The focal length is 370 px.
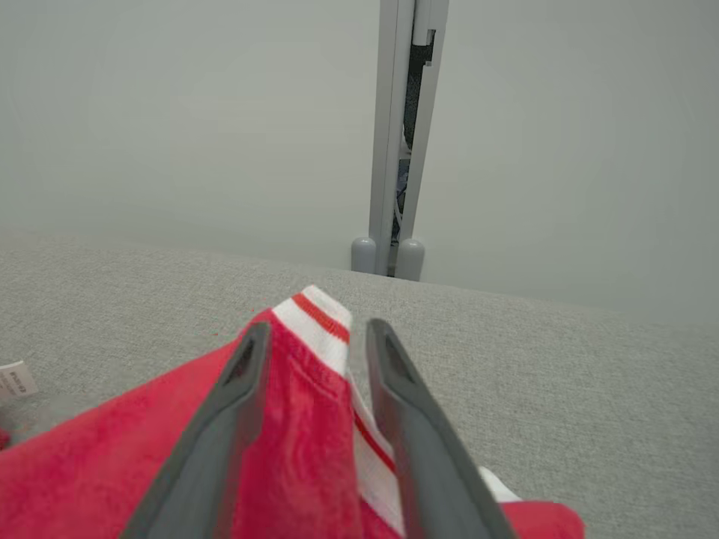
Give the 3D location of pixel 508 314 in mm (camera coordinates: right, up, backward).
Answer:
(102, -31, -271)

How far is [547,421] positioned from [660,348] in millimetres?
115

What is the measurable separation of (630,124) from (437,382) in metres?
0.392

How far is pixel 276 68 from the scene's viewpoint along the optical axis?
436mm

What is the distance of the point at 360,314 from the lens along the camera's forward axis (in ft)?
0.835

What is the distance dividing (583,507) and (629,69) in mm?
418

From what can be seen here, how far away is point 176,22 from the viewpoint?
0.418 meters

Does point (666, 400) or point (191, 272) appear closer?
point (666, 400)

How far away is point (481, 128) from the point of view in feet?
1.479

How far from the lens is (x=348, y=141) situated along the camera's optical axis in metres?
0.478

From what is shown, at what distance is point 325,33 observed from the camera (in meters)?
0.409

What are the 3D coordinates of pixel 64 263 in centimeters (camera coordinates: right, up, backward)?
(-25.5, 0.5, -28.8)

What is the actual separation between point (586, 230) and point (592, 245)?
1.03 inches

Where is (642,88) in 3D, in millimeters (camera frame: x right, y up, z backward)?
(287, 185, -402)

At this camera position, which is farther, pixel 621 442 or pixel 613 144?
pixel 613 144

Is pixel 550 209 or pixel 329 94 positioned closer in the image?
pixel 329 94

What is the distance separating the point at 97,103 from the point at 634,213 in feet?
2.405

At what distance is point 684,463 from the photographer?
0.184m

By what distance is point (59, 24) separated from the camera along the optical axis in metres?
0.430

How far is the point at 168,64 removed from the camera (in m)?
0.448

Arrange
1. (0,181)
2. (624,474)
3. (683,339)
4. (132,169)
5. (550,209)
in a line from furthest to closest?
(0,181)
(132,169)
(550,209)
(683,339)
(624,474)

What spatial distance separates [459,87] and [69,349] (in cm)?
44.5

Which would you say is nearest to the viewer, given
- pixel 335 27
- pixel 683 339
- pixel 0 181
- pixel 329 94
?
pixel 683 339
